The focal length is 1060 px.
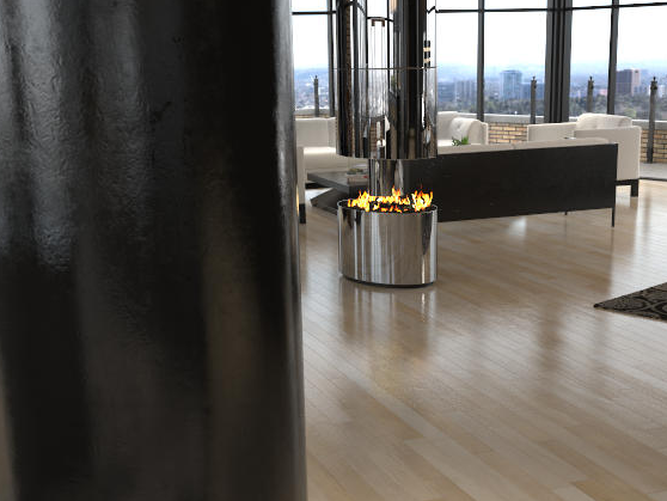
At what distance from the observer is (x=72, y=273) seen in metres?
2.21

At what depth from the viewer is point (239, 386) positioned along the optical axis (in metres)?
2.25

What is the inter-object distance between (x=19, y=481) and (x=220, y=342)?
0.62m

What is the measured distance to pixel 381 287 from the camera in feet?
24.3

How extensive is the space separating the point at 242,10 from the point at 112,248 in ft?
1.78

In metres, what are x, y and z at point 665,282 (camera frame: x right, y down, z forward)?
(2.27, 0.22, 7.25)

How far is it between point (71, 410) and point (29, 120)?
0.62 meters

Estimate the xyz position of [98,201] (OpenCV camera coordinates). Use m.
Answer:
(-0.48, -0.10, 2.16)

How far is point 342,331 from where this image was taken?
6251mm

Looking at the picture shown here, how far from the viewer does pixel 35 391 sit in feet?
7.58

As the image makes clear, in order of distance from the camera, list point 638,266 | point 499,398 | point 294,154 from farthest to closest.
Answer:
point 638,266
point 499,398
point 294,154

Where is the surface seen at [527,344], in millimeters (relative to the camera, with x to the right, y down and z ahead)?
(1085, 529, 5877)

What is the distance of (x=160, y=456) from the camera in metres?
2.25

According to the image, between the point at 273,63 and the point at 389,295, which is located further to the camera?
the point at 389,295

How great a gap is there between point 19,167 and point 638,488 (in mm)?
2695

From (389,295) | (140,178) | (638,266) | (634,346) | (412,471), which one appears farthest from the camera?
(638,266)

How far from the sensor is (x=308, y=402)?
4985 mm

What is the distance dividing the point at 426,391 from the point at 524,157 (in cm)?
452

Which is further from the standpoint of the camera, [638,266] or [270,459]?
[638,266]

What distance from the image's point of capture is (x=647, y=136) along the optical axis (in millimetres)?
12874

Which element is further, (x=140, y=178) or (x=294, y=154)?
(x=294, y=154)

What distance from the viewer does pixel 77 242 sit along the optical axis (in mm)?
2191

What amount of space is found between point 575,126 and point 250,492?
1047 cm
